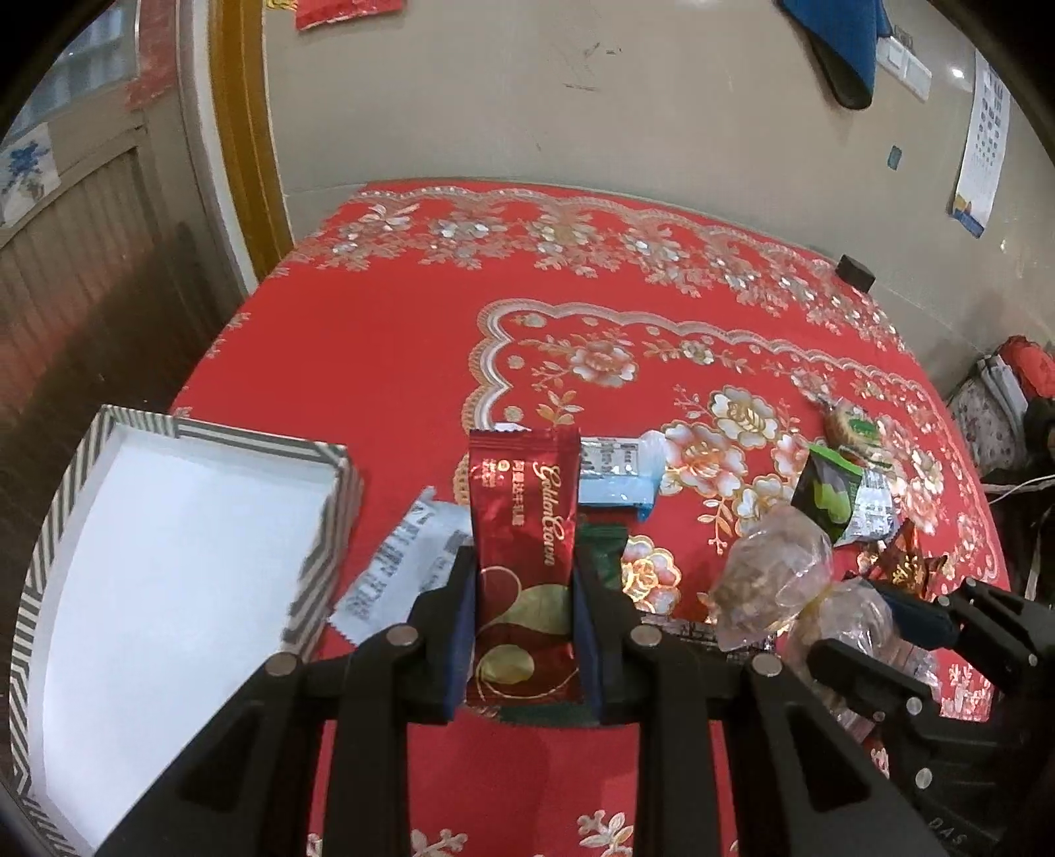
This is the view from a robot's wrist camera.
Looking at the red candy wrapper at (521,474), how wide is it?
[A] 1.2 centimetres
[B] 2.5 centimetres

[B] 2.5 centimetres

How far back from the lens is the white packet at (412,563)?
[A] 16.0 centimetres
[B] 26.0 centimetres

[A] 16.0 centimetres

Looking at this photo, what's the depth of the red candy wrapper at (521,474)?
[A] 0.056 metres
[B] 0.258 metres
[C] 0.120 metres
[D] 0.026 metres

[C] 0.120 metres

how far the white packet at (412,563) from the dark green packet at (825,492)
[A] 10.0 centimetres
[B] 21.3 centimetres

[B] 21.3 centimetres

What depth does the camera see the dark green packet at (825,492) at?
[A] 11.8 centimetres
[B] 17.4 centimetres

[B] 17.4 centimetres

